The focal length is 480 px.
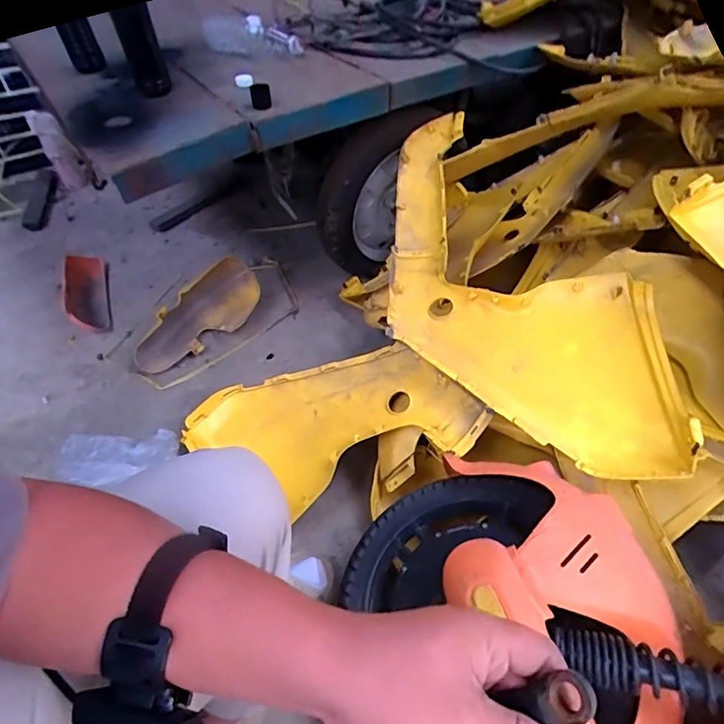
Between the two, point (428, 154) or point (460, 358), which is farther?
point (428, 154)

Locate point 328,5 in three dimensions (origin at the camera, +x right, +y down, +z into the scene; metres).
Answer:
(-0.096, -1.016, 1.378)

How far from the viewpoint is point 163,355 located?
1160mm

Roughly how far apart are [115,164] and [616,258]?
861mm

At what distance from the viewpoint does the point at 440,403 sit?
0.851m

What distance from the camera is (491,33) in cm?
127.8

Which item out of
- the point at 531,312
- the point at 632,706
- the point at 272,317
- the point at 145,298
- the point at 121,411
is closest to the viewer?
the point at 632,706

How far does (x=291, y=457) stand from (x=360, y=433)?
0.146 meters

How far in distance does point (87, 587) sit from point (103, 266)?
1.279m

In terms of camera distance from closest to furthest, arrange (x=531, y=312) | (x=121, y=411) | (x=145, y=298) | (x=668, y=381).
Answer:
(x=668, y=381) → (x=531, y=312) → (x=121, y=411) → (x=145, y=298)

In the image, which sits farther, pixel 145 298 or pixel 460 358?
pixel 145 298

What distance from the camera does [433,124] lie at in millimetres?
1162

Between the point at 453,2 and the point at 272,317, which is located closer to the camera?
the point at 272,317

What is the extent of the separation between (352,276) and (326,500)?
685 mm

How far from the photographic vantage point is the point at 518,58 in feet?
3.944

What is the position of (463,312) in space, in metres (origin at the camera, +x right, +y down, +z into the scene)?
(0.188, -0.092, 0.891)

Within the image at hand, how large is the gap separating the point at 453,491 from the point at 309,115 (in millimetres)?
711

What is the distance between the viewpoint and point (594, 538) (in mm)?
598

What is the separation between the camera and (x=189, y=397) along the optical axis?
1.114 m

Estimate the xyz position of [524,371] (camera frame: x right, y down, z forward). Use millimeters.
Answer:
(278, 17, 828)

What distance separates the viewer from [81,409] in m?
1.078

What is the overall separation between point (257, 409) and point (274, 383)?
62mm

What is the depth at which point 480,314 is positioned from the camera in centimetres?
87.8
